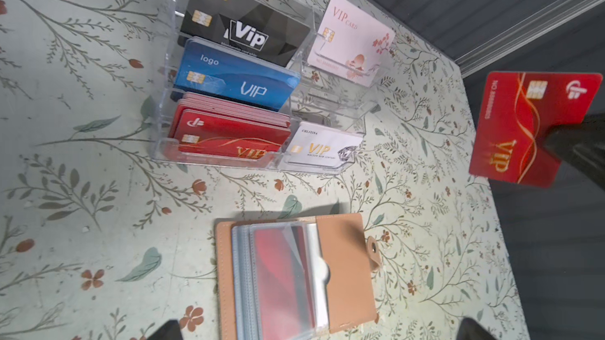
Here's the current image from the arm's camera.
**If the robot must leave behind whichever item appears nearer the bottom of the photo, which of the sleeved card at (282,284) or the red card at (529,122) does it take?
A. the red card
B. the sleeved card**
A.

**Panning a tight window horizontally from the sleeved card at (282,284) toward the red card at (529,122): is that a pan to the left or right?
A. right
B. left**
A.

**To tow the red card at (529,122) over to the sleeved card at (282,284), which way should the robot drag it, left or right?
A. left
B. right**
A.

